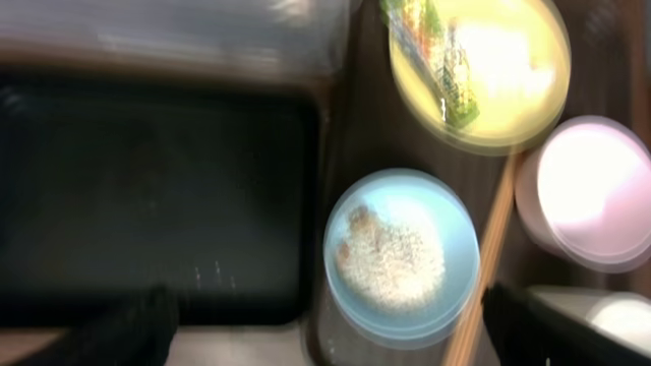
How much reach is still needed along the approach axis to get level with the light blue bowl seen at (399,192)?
~0.184 meters

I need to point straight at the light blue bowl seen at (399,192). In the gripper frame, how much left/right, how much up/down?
0.062 meters right and 0.061 meters down

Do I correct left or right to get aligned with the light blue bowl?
Right

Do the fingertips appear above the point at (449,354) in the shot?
Yes

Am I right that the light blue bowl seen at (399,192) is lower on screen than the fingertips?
No

